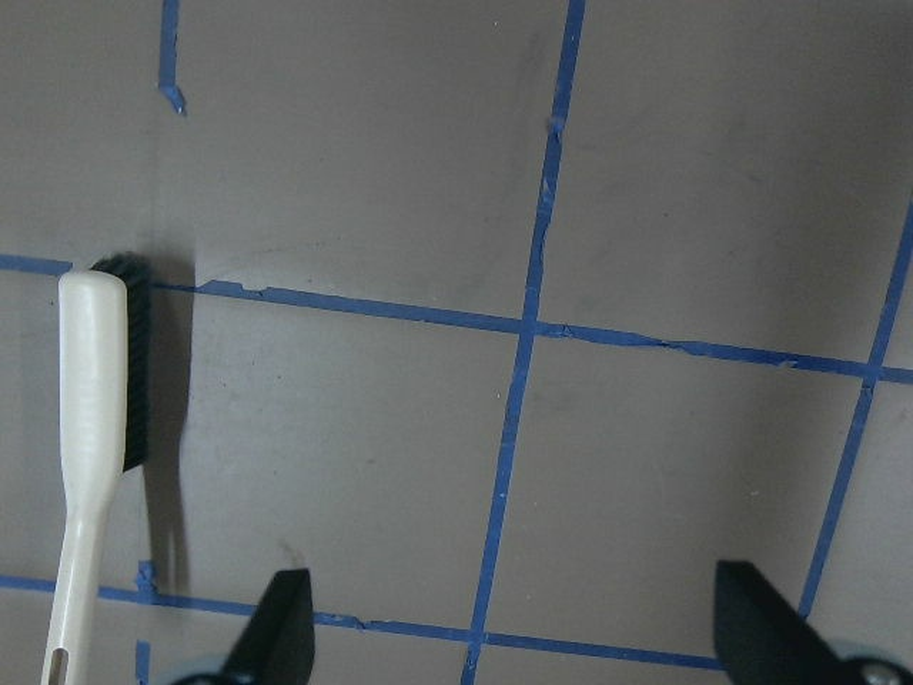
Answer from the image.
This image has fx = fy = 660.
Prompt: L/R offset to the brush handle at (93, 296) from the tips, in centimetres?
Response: For the brush handle at (93, 296): 23.0 centimetres to the left.

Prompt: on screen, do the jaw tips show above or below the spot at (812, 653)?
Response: In the photo, the jaw tips are above the spot at (812, 653).

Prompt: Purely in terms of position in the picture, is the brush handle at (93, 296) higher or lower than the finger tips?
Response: The brush handle at (93, 296) is higher in the picture.

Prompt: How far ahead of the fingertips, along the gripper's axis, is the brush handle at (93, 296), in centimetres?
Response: Close to 24.1 centimetres.

